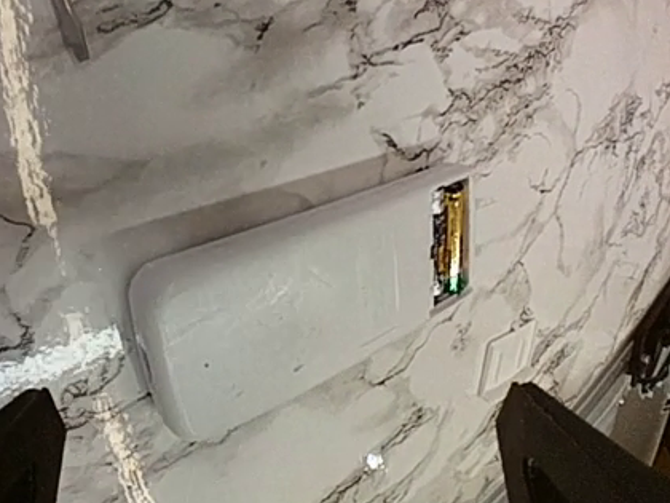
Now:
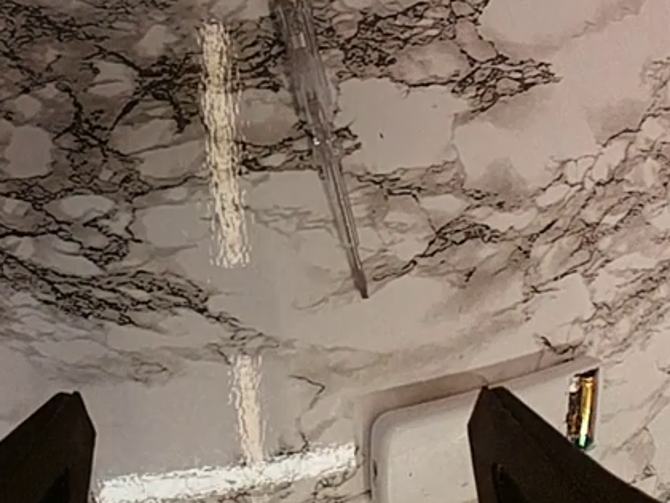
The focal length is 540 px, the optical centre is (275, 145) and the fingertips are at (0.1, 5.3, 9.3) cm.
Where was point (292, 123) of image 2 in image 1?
out of view
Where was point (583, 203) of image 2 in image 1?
out of view
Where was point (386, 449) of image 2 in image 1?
[158, 327]
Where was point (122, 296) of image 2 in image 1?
out of view
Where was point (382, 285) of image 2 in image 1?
[114, 41]
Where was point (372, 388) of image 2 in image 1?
[120, 224]
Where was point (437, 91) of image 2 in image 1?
out of view
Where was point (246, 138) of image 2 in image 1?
out of view
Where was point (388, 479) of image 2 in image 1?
[171, 376]
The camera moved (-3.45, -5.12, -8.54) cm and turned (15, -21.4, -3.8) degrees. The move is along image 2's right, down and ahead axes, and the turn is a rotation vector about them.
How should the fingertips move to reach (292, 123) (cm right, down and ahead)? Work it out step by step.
In image 1: out of view, so can't triangulate
Depth by eye ~ 22.1 cm
Right of the camera = (x - centre x) * depth / focal length = (292 - 275) * 22.1 / 540 = 0.7 cm
Down from the camera = (y - centre y) * depth / focal length = (123 - 145) * 22.1 / 540 = -0.9 cm
From the fingertips = (right, down, depth) - fingertips = (0.7, -0.9, 22.1) - (0.1, 5.3, 9.3) = (0.6, -6.2, 12.8) cm
Between the fingers? no
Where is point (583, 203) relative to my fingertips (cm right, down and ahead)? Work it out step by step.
In image 1: out of view, so can't triangulate
Depth by eye ~ 25.1 cm
Right of the camera ~ 16.2 cm
Down from the camera ~ 3.1 cm
From the fingertips = (right, down, depth) - fingertips = (16.2, 3.1, 25.1) - (0.1, 5.3, 9.3) = (16.1, -2.2, 15.8) cm
Between the fingers? no
